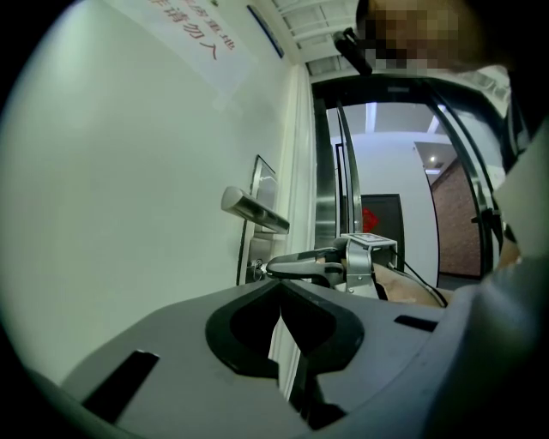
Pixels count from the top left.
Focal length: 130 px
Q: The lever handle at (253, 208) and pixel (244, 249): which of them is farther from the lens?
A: Pixel (244, 249)
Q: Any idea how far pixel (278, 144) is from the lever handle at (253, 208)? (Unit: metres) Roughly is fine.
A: About 0.26 meters
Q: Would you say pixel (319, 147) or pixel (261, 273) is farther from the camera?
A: Pixel (319, 147)
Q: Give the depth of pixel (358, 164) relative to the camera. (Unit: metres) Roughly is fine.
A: About 3.08 meters
